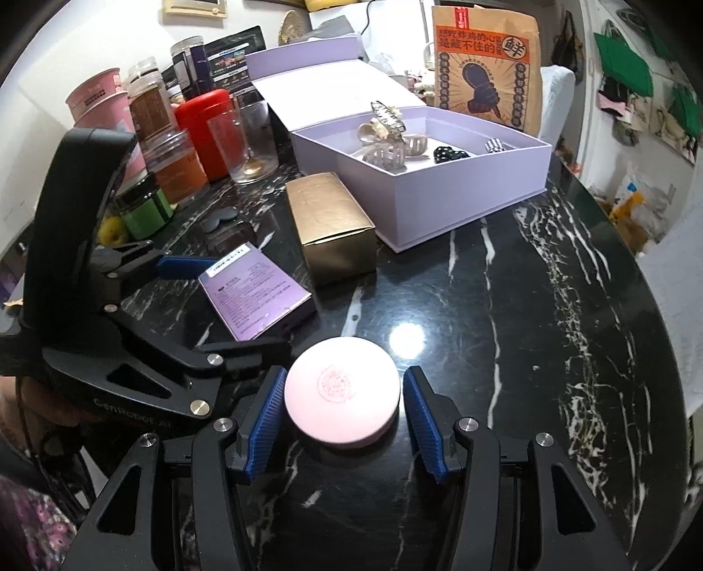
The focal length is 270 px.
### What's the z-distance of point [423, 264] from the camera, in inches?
Approximately 6.8in

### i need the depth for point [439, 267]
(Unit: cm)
Approximately 16.9cm

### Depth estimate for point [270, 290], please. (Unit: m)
Approximately 0.153m

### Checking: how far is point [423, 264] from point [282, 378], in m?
Approximately 0.115m

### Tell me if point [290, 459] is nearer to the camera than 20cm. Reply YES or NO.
YES

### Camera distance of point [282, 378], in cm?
Approximately 10.8cm

